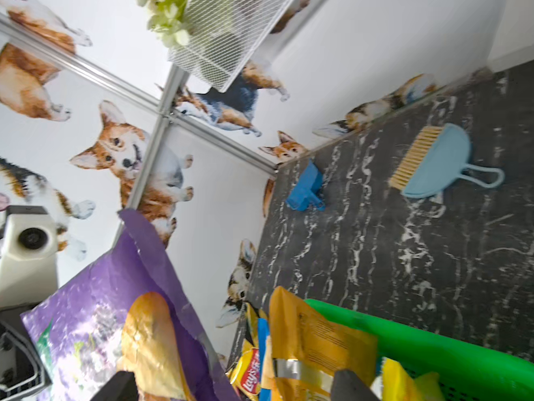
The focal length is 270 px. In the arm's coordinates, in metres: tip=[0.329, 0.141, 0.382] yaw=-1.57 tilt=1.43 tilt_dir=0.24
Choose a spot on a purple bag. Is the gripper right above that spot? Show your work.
Purple bag: pixel (109, 318)
Where the gripper would land: right of the image
Gap right in the image ≈ -0.082 m
Gap up in the image ≈ 0.051 m
Image right, in the arm's axes = (cos(yaw), sin(yaw)) = (cos(-1.57), sin(-1.57)) = (0.001, -1.000)
Image up, in the arm's axes = (-sin(yaw), cos(yaw)) = (1.000, 0.001)
Move = gap right · image right + gap up · image up = -0.082 · (0.001, -1.000) + 0.051 · (1.000, 0.001) = (0.051, 0.082) m
New position = tip + move = (0.329, 0.141) + (0.051, 0.082) = (0.380, 0.223) m
Distance to move = √(0.051² + 0.082²) = 0.097 m
Lined up (within 0.02 m)? 0.097 ≥ 0.02, so no
